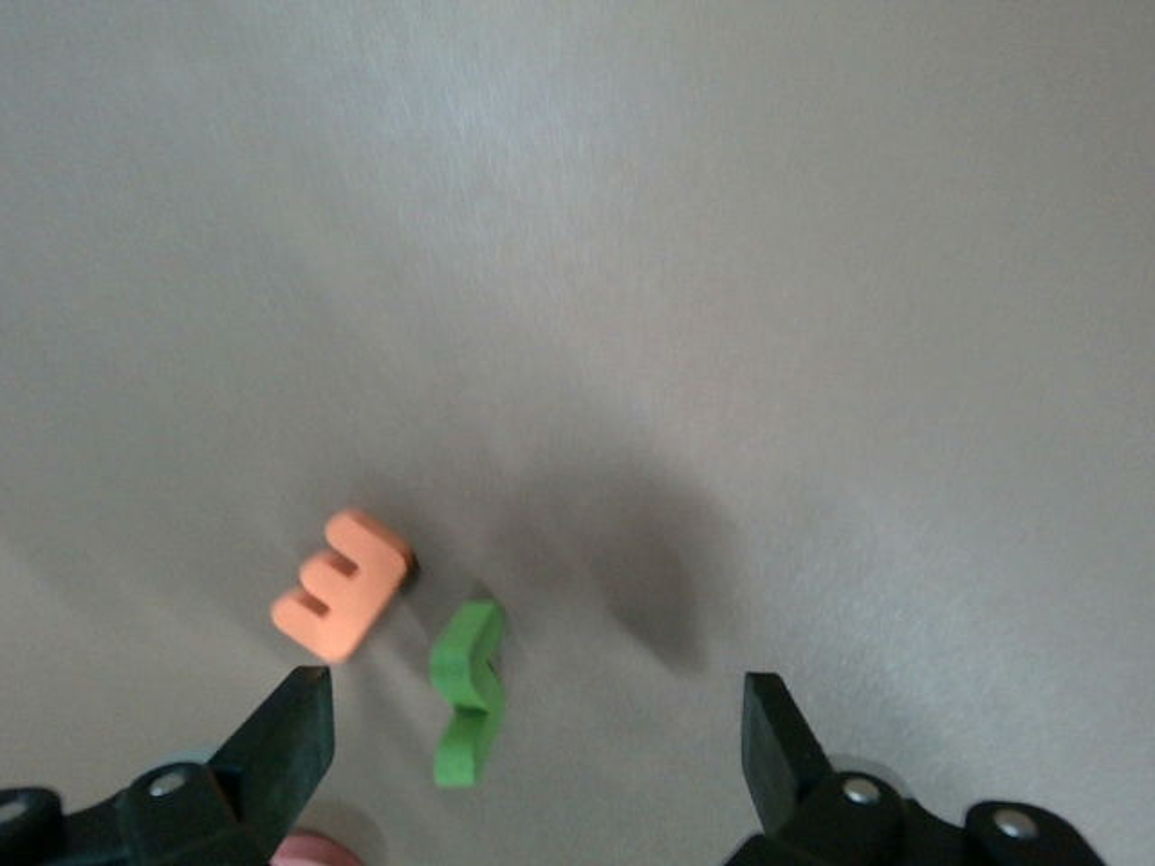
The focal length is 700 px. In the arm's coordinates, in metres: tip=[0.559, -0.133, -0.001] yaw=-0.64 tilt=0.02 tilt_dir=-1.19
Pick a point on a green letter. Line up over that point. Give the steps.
Green letter: at (466, 693)
Going straight down, the gripper lands at: (540, 694)
Offset right in the picture ≈ -0.013 m
Offset up in the picture ≈ 0.013 m
Picture right, in the arm's axes = (cos(yaw), sin(yaw)) = (cos(-0.64), sin(-0.64)) = (0.802, -0.597)
Picture up, in the arm's axes = (-sin(yaw), cos(yaw)) = (0.597, 0.802)
Move = offset right × picture right + offset up × picture up = -0.013 × (0.802, -0.597) + 0.013 × (0.597, 0.802) = (-0.003, 0.018) m
Target = tip + move = (0.559, -0.133) + (-0.003, 0.018) = (0.556, -0.115) m
Length of the move = √((-0.003)² + 0.018²) = 0.018 m
Lined up before the move (within 0.02 m)? 0.018 < 0.02, so yes
